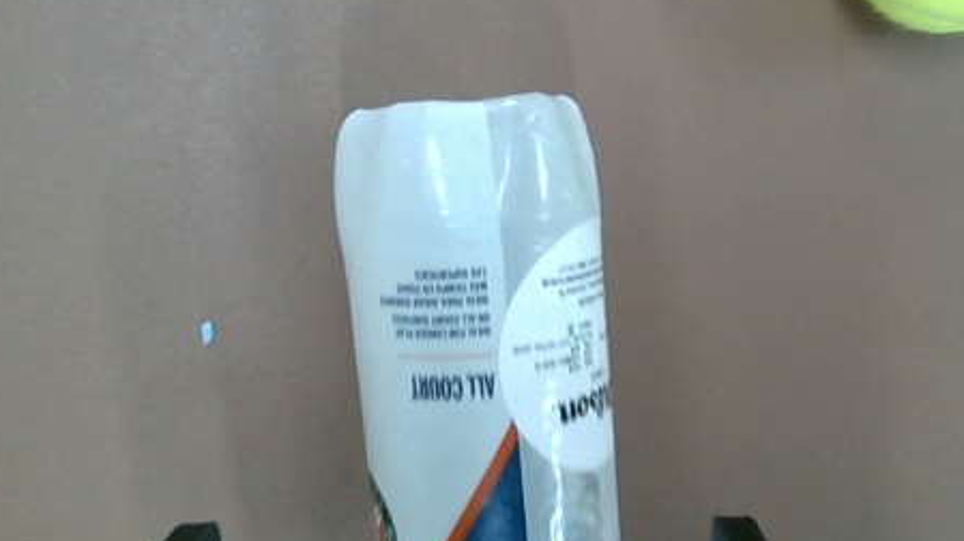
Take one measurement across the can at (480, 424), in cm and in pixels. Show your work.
Physical size ≈ 7.0 cm
Edges: (363, 432), (613, 415)
Size in pixels = √((613 − 363)² + (432 − 415)²) = 251 px
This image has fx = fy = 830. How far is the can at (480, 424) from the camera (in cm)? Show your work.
Distance = focal length × physical size ÷ size in pixels = 830 × 7.0 ÷ 251 = 23.1 cm
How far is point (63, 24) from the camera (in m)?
0.24
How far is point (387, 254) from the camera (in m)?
0.21
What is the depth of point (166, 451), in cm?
26.7
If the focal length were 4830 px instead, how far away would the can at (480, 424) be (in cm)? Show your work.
Distance = focal length × physical size ÷ size in pixels = 4830 × 7.0 ÷ 251 = 134.7 cm
